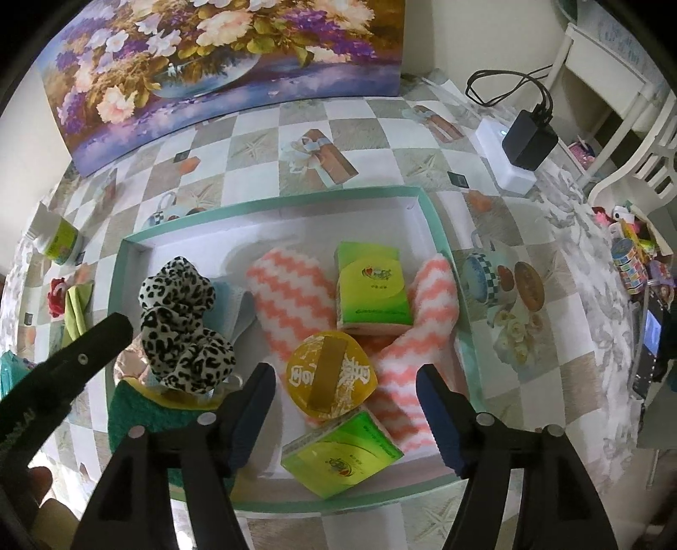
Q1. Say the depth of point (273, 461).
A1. It's 0.157 m away.

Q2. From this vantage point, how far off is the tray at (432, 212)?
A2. It's roughly 0.194 m from the lens.

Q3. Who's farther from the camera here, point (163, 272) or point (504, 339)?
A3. Point (504, 339) is further away.

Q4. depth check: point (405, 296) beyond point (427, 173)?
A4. No

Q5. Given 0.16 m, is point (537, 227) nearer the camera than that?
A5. No

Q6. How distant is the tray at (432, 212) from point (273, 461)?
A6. Roughly 0.227 m in a straight line.

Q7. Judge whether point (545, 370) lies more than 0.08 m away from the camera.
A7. Yes

